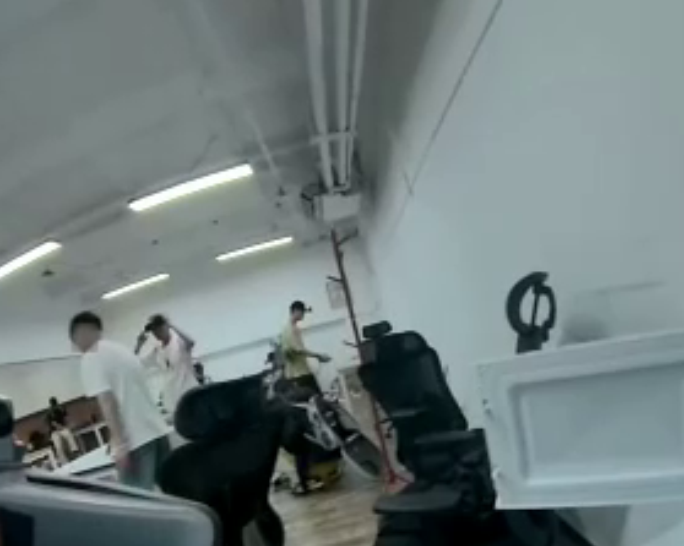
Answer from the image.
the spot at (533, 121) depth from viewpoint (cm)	122.2
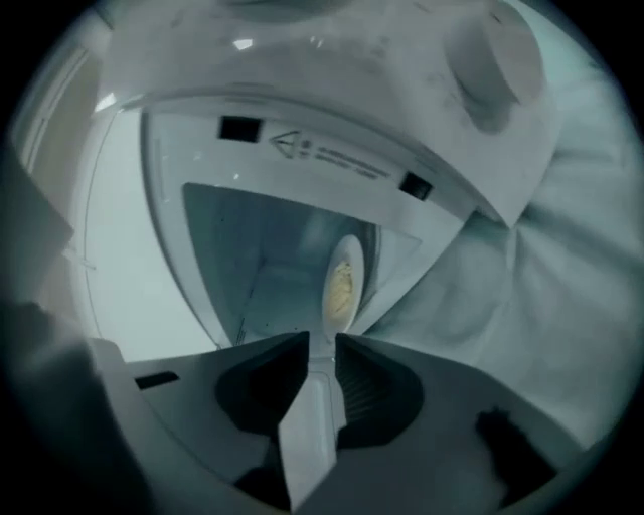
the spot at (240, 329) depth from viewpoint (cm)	25.5
